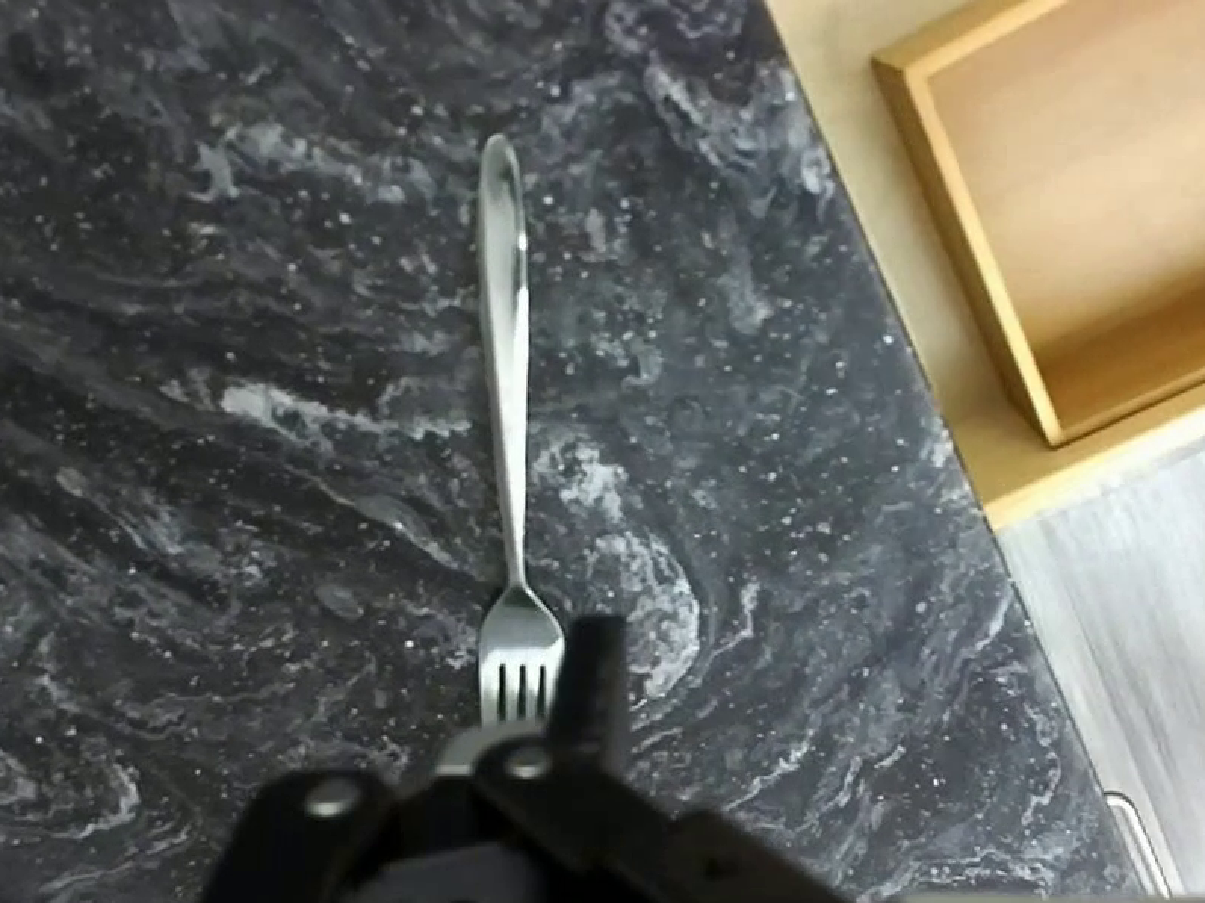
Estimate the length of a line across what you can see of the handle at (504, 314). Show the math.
Physical size ~ 12.6 cm
Endpoints: (497, 135), (515, 585)
Size in pixels = sqrt((515 - 497)**2 + (585 - 135)**2) = 450 px
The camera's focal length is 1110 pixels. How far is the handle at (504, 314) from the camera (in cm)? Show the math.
Distance from the camera = focal length * physical size / size in pixels = 1110 * 12.6 / 450 = 31.1 cm
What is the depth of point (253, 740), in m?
0.362
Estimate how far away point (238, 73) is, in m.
0.272
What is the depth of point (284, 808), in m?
0.105
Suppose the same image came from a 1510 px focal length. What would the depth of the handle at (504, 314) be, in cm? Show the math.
Distance from the camera = focal length * physical size / size in pixels = 1510 * 12.6 / 450 = 42.3 cm
